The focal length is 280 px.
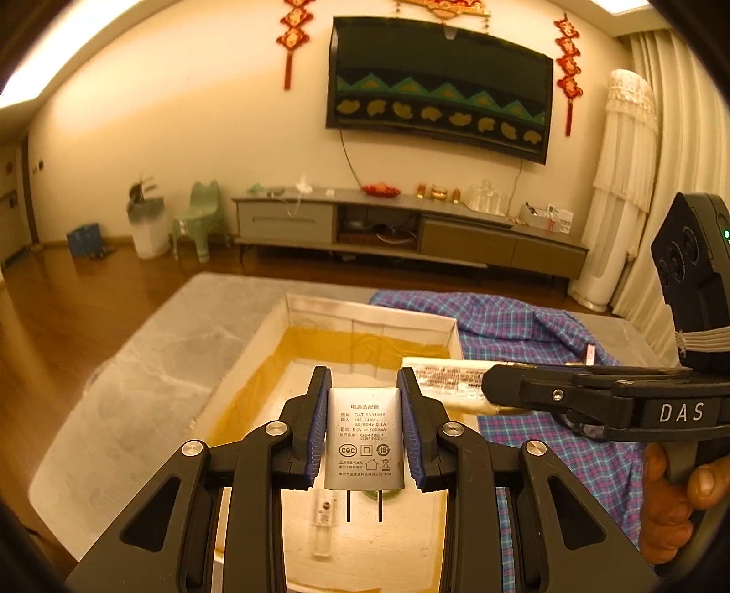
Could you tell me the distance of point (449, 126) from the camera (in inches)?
53.53

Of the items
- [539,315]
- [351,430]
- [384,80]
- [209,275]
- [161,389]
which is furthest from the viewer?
[384,80]

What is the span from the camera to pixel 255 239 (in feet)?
5.32

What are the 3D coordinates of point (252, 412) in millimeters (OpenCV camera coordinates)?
(-121, 121, 280)

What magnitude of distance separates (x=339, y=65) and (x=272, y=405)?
1763 millimetres

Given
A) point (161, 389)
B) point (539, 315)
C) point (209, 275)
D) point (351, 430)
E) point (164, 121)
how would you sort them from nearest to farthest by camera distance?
point (351, 430) → point (161, 389) → point (539, 315) → point (209, 275) → point (164, 121)

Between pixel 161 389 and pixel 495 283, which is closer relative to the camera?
pixel 161 389

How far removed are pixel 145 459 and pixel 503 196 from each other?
2078 mm

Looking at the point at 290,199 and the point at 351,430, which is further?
the point at 290,199

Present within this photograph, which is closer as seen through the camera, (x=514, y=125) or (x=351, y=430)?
(x=351, y=430)

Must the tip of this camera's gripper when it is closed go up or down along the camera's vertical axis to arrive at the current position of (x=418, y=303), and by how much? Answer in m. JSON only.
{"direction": "up", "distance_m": 0.033}

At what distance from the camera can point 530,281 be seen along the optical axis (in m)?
1.75

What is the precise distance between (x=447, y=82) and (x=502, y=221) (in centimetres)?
89.5

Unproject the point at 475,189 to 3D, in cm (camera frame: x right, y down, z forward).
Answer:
(69.9, -69.6, 153.6)

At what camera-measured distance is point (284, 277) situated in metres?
1.60

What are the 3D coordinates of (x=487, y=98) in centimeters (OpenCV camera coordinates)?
(75.0, -120.9, 122.2)

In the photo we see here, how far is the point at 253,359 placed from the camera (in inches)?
10.96

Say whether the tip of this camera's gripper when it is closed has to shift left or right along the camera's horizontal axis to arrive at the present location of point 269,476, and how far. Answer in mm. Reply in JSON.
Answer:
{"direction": "left", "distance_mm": 23}

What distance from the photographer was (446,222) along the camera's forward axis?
4.724ft

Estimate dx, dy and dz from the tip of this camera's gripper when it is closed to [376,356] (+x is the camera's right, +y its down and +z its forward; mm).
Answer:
(21, 39, 250)

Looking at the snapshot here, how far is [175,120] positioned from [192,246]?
1.05 metres

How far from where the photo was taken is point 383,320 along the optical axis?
345 mm

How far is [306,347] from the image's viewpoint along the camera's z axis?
1.280ft

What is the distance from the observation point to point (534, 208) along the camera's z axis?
1.62m

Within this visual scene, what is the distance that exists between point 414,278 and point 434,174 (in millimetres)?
692

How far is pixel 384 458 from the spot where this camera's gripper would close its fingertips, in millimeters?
44

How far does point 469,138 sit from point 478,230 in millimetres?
582
